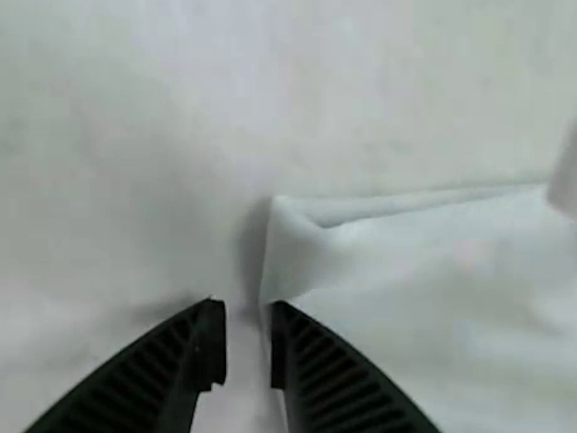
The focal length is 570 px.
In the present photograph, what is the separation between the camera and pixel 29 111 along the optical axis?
125mm

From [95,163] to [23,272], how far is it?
1.27 inches

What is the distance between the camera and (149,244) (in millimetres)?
139

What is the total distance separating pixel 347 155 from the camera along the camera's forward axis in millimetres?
143

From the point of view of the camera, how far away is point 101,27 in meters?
0.124

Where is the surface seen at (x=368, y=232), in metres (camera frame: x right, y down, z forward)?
(0.020, 0.004, 0.146)

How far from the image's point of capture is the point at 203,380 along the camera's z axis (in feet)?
0.402

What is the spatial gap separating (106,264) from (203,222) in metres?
0.026

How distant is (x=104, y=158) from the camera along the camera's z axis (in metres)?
0.131

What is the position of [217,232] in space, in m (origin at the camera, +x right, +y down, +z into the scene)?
(-0.018, 0.004, 0.142)

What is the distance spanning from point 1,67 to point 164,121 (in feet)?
0.120

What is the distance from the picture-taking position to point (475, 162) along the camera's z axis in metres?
0.151

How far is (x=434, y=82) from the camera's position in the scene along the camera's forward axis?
0.143 meters

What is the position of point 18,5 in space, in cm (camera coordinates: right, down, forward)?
(-5.7, -4.5, 12.0)

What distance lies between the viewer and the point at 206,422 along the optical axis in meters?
0.156

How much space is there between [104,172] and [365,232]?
66 millimetres

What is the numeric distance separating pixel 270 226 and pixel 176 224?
24 mm

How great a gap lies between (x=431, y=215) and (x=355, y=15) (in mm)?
53
